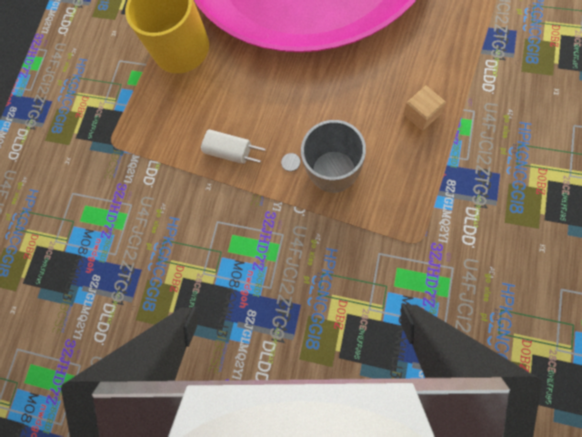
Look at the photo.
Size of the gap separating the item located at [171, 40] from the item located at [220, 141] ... 3.2 in
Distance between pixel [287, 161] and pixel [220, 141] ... 2.7 in
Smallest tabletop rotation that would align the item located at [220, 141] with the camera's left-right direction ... 18°
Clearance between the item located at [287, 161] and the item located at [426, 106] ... 4.3 in
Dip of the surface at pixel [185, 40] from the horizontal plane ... 89°
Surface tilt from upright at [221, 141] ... 89°
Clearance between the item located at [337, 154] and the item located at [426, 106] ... 2.5 in
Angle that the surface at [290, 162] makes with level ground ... 0°
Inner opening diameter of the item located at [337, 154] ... 2.0 in
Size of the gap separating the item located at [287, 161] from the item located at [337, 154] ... 0.5 in
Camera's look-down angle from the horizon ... 74°
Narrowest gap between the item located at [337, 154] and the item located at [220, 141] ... 1.7 in
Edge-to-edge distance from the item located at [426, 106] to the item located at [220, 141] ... 5.4 in
